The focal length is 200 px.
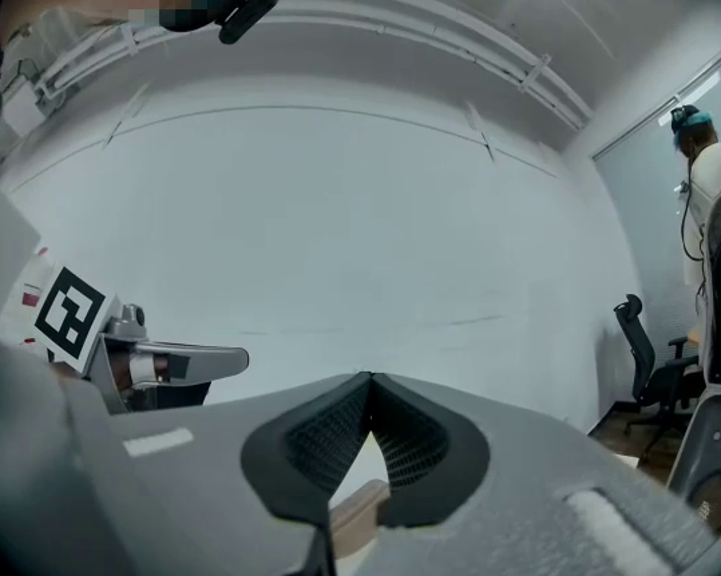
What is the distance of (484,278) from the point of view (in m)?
0.762

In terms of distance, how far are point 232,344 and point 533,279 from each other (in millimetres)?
1298

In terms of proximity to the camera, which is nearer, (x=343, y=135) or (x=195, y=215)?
(x=195, y=215)

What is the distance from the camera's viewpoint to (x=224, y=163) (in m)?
0.667

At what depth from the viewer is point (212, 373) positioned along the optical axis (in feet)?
0.439

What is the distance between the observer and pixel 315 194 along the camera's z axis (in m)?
0.708

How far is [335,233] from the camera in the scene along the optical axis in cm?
69.2

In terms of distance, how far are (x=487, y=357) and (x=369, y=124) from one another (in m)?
1.186

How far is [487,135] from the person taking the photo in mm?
1000

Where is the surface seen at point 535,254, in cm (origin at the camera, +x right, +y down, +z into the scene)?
(93.1, -17.1, 85.5)

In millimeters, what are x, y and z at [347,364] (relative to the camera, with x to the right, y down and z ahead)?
(-43, 238, 613)

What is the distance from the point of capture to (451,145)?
90.5cm

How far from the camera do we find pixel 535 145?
1182mm

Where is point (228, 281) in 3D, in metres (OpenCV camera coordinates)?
(-0.431, -0.019, 0.600)

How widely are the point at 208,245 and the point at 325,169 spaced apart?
527 millimetres

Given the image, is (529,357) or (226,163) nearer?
(226,163)

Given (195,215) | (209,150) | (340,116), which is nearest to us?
(195,215)

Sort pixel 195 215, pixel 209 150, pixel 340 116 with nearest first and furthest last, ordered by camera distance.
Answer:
pixel 195 215 < pixel 209 150 < pixel 340 116

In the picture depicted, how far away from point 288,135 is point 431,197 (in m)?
0.692

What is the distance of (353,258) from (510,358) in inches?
30.23

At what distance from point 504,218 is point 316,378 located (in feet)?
3.643

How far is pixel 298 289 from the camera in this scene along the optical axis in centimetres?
63.5

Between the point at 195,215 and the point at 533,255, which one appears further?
the point at 533,255
